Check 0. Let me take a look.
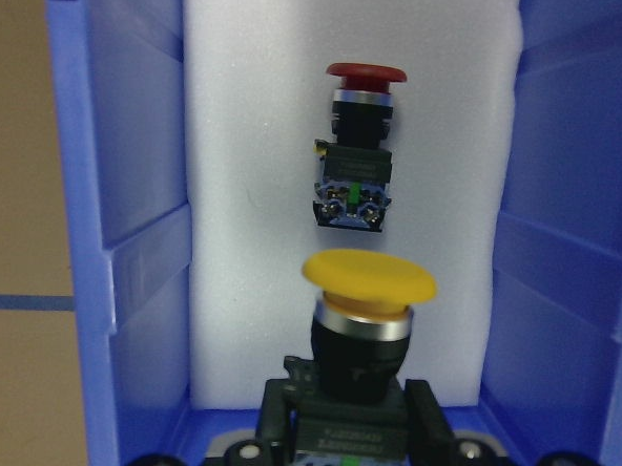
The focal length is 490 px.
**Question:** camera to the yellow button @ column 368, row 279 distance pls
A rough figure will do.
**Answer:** 146 millimeters.

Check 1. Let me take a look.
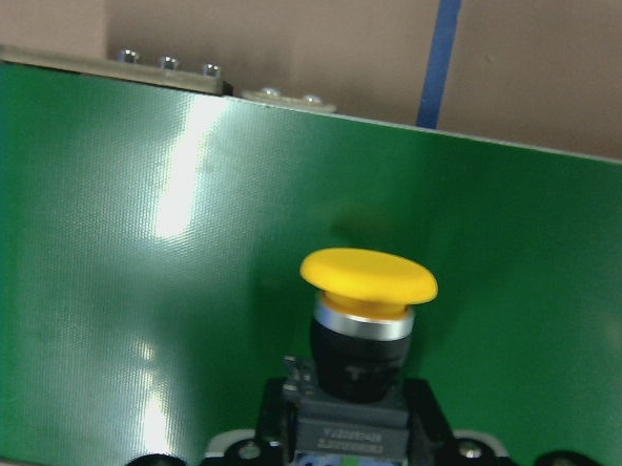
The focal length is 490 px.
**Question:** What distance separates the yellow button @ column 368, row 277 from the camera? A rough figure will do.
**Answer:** 141 millimeters.

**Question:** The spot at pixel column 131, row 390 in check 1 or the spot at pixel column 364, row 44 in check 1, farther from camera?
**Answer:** The spot at pixel column 364, row 44 in check 1.

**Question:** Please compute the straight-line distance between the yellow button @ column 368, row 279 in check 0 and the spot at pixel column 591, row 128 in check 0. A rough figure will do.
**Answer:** 118 millimeters.

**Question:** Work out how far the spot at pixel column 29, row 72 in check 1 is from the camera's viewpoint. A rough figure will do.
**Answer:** 160 millimeters.

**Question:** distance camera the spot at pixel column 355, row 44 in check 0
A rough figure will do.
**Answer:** 239 millimeters.

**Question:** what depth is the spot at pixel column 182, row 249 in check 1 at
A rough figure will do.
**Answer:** 172 millimeters.

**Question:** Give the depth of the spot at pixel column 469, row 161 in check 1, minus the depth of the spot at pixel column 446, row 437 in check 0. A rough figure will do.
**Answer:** 43 millimeters.

